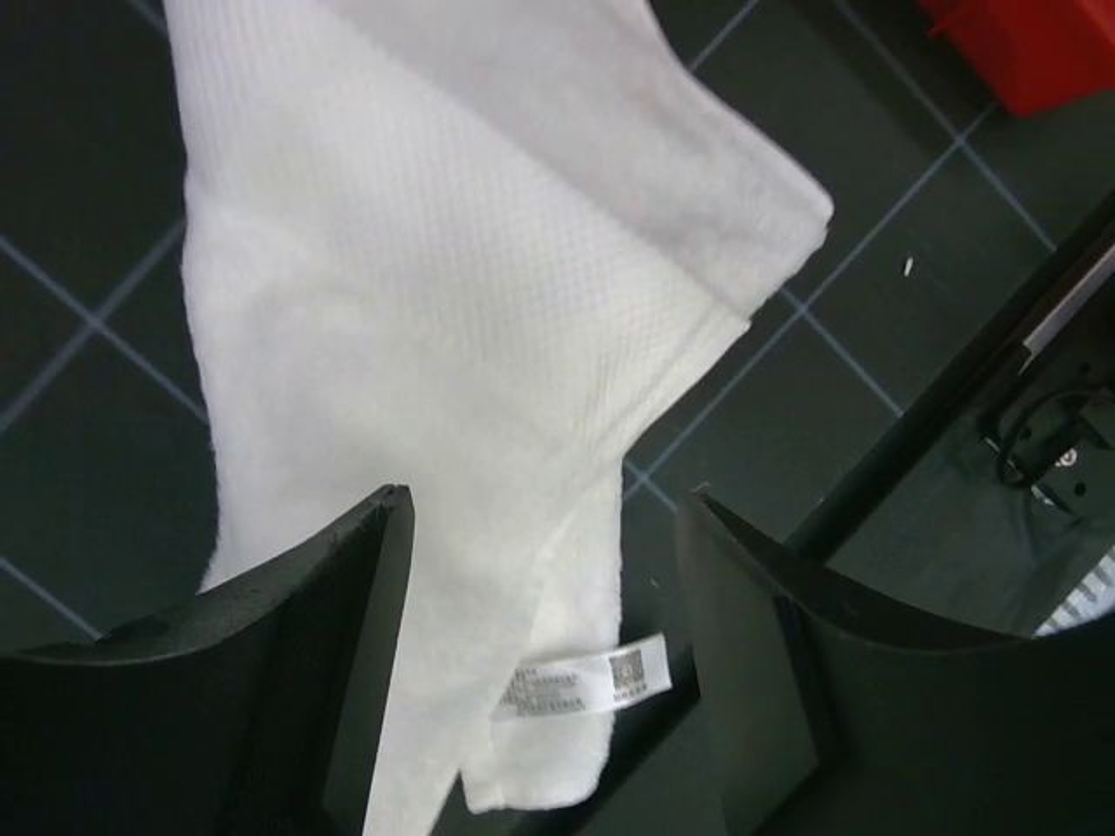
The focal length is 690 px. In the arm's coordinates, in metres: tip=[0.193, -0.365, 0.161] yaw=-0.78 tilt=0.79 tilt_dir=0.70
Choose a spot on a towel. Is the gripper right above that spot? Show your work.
Towel: at (481, 234)
Going straight down, the gripper lands at: (521, 446)
Gap right in the picture ~ -0.014 m
Gap up in the picture ~ 0.075 m
Picture right, in the arm's axes = (cos(yaw), sin(yaw)) = (cos(-0.78), sin(-0.78)) = (0.711, -0.703)
Picture up, in the arm's axes = (-sin(yaw), cos(yaw)) = (0.703, 0.711)
Move = gap right * picture right + gap up * picture up = -0.014 * (0.711, -0.703) + 0.075 * (0.703, 0.711) = (0.043, 0.063) m
New position = tip + move = (0.193, -0.365) + (0.043, 0.063) = (0.236, -0.302) m
Distance to move = sqrt(0.043**2 + 0.063**2) = 0.076 m
Lined up (within 0.02 m)? 0.076 >= 0.02, so no
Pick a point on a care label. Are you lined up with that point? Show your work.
Care label: at (614, 680)
Going straight down, the gripper lands at: (521, 446)
Gap right in the picture ~ 0.042 m
Gap up in the picture ~ -0.106 m
Picture right, in the arm's axes = (cos(yaw), sin(yaw)) = (cos(-0.78), sin(-0.78)) = (0.711, -0.703)
Picture up, in the arm's axes = (-sin(yaw), cos(yaw)) = (0.703, 0.711)
Move = gap right * picture right + gap up * picture up = 0.042 * (0.711, -0.703) + (-0.106) * (0.703, 0.711) = (-0.045, -0.105) m
New position = tip + move = (0.193, -0.365) + (-0.045, -0.105) = (0.148, -0.470) m
Distance to move = sqrt((-0.045)**2 + (-0.105)**2) = 0.114 m
Lined up (within 0.02 m)? 0.114 >= 0.02, so no
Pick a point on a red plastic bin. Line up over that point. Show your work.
Red plastic bin: at (1042, 53)
Going straight down, the gripper lands at: (521, 446)
Gap right in the picture ~ 0.203 m
Gap up in the picture ~ 0.150 m
Picture right, in the arm's axes = (cos(yaw), sin(yaw)) = (cos(-0.78), sin(-0.78)) = (0.711, -0.703)
Picture up, in the arm's axes = (-sin(yaw), cos(yaw)) = (0.703, 0.711)
Move = gap right * picture right + gap up * picture up = 0.203 * (0.711, -0.703) + 0.150 * (0.703, 0.711) = (0.250, -0.036) m
New position = tip + move = (0.193, -0.365) + (0.250, -0.036) = (0.443, -0.401) m
Distance to move = sqrt(0.250**2 + (-0.036)**2) = 0.253 m
Lined up to begin with (within 0.02 m)? 0.253 >= 0.02, so no
